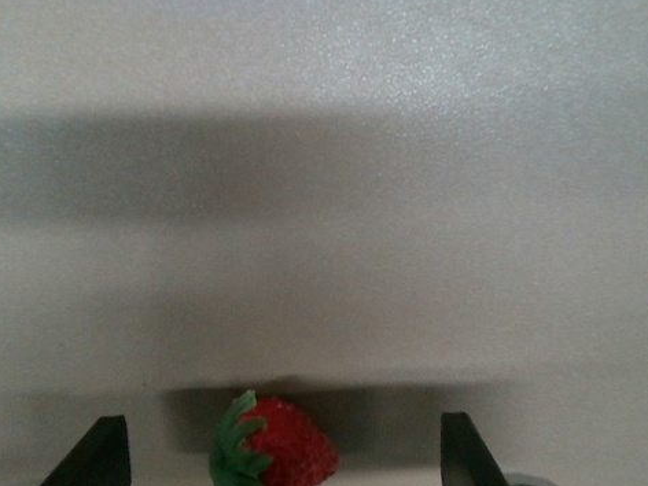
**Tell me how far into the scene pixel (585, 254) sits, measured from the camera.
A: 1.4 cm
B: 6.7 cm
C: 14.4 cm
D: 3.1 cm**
C

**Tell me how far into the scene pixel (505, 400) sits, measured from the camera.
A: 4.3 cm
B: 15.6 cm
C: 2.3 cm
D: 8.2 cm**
B

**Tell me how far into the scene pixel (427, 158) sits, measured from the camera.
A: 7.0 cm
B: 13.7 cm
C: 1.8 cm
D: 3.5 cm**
B

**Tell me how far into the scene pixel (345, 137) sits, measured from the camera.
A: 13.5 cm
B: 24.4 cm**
A

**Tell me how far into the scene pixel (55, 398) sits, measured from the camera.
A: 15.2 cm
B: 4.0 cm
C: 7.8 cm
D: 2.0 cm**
A

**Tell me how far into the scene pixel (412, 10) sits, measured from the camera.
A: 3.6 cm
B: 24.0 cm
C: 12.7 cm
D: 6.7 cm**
C

